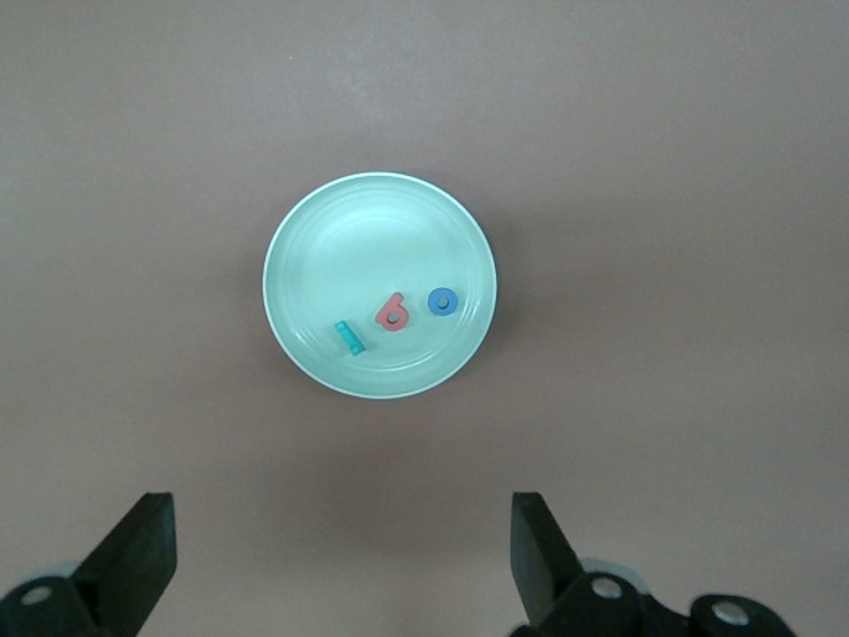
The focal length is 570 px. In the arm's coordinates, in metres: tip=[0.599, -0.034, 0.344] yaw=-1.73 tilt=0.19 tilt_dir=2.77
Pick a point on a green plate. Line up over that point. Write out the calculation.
Green plate: at (374, 237)
Spot straight below the gripper: (384, 253)
Gap right in the image ≈ -0.009 m
Gap up in the image ≈ 0.014 m
Image right, in the arm's axes = (cos(yaw), sin(yaw)) = (cos(-1.73), sin(-1.73)) = (-0.159, -0.987)
Image up, in the arm's axes = (-sin(yaw), cos(yaw)) = (0.987, -0.159)
Move = gap right * image right + gap up * image up = -0.009 * (-0.159, -0.987) + 0.014 * (0.987, -0.159) = (0.015, 0.007) m
Target = tip + move = (0.599, -0.034) + (0.015, 0.007) = (0.614, -0.027) m
Distance to move = sqrt(0.015^2 + 0.007^2) = 0.017 m
Lined up to begin with (within 0.02 m)? 0.017 < 0.02, so yes
